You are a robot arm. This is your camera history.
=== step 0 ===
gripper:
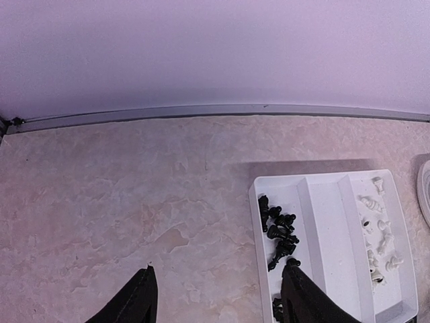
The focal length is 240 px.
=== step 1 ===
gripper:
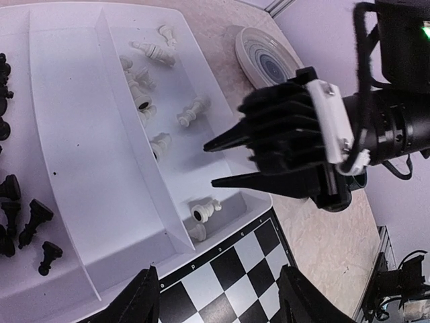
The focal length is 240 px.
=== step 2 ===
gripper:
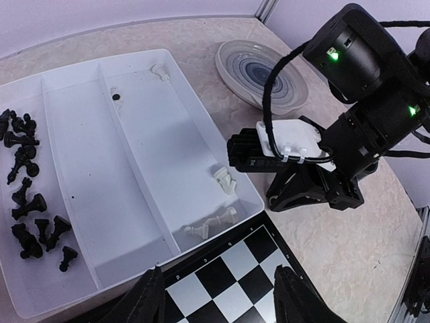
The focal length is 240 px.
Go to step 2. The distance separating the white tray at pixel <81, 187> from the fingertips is 19.3 cm.
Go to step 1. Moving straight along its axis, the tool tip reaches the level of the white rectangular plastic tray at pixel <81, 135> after 10.8 cm.
